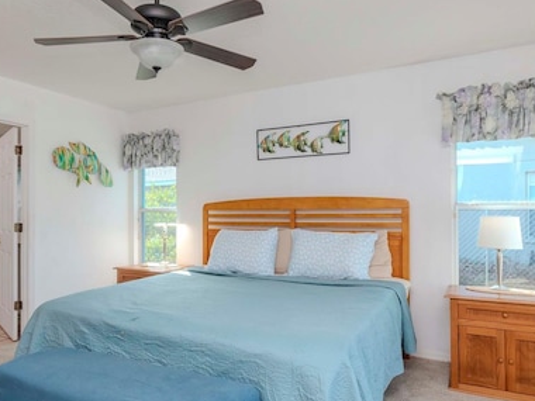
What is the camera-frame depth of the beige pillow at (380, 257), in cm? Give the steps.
Edges: (380, 230), (380, 279)
Actual size across the view ~ 39.0 cm
Size in pixels = 279 - 230 = 49 px
Focal length ~ 420 px
Depth = focal length * actual size / size in pixels = 420 * 39.0 / 49 = 334.3 cm
